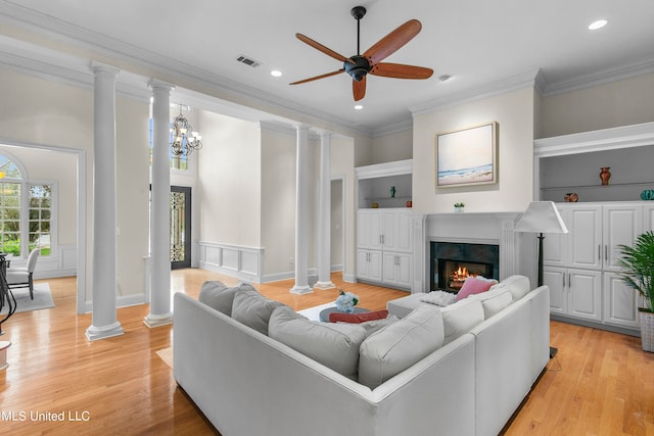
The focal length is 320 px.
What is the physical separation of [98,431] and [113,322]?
6.43 feet

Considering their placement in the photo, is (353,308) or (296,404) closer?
(296,404)

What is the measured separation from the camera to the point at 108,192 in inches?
144

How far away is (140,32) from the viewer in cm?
338

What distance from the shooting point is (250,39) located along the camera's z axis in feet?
11.6

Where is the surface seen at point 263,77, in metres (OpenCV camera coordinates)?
(-0.89, -1.96, 4.47)

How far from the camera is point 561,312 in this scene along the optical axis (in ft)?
13.8

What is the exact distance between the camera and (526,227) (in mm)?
3201

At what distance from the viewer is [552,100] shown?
4781mm

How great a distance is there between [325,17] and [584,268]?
4.20 metres

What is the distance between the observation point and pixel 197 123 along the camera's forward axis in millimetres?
8445

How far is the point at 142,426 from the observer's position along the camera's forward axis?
2109 millimetres

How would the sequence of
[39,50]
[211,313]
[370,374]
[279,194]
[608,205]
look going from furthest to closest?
1. [279,194]
2. [608,205]
3. [39,50]
4. [211,313]
5. [370,374]

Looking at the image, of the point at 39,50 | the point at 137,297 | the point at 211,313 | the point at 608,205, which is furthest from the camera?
the point at 137,297

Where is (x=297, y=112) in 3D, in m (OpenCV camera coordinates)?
(-0.51, -1.83, 5.61)

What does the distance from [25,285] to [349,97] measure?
6707mm

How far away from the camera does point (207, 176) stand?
818cm

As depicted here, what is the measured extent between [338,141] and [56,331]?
5716 millimetres

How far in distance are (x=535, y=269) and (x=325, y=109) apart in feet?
13.7

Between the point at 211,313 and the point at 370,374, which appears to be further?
the point at 211,313

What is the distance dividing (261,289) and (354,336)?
4874 millimetres

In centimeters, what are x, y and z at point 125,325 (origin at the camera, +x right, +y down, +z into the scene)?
(-253, 134, 403)

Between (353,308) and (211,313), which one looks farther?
(353,308)
